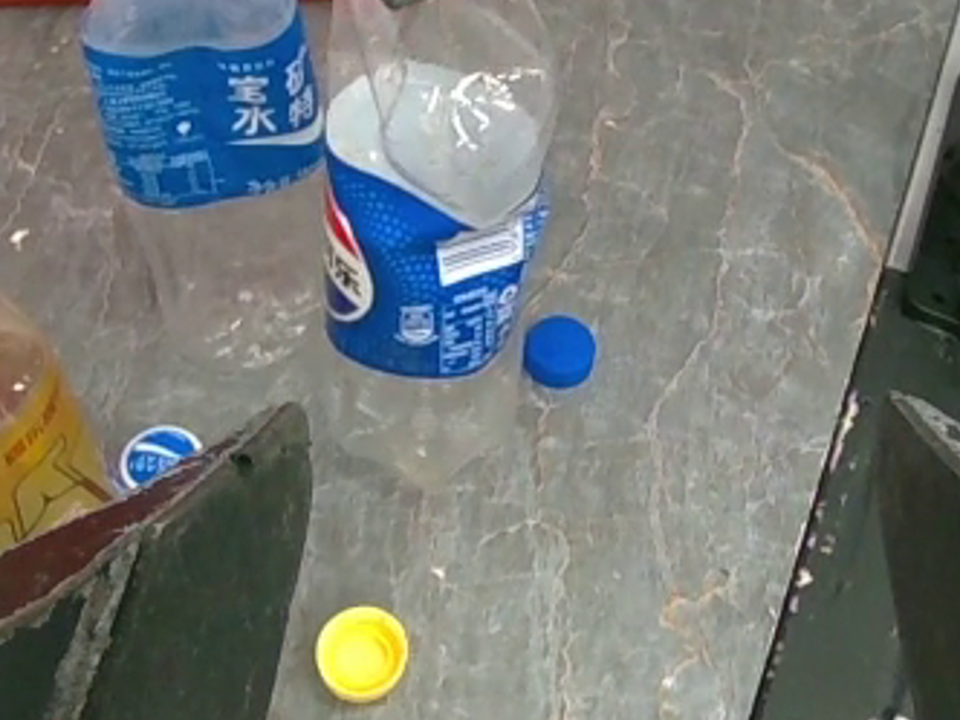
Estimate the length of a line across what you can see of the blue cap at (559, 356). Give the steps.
Physical span ≈ 3.1 cm
Edges: (559, 316), (559, 388)
Span in the image = 388 - 316 = 72 px
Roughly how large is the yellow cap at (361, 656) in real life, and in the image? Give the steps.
Physical span ≈ 3.1 cm
Edges: (361, 608), (361, 701)
Span in the image = 701 - 608 = 93 px
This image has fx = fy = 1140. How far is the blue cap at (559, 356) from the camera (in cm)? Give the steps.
Depth = focal length × physical span / span in the image = 1140 × 3.1 / 72 = 49.1 cm
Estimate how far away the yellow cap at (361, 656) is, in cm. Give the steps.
Depth = focal length × physical span / span in the image = 1140 × 3.1 / 93 = 38.0 cm
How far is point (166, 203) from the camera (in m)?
0.383
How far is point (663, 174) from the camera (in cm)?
56.1
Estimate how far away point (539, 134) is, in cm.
28.5
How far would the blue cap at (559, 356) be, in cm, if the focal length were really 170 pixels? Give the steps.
Depth = focal length × physical span / span in the image = 170 × 3.1 / 72 = 7.3 cm
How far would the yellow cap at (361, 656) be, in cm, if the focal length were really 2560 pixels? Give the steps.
Depth = focal length × physical span / span in the image = 2560 × 3.1 / 93 = 85.3 cm
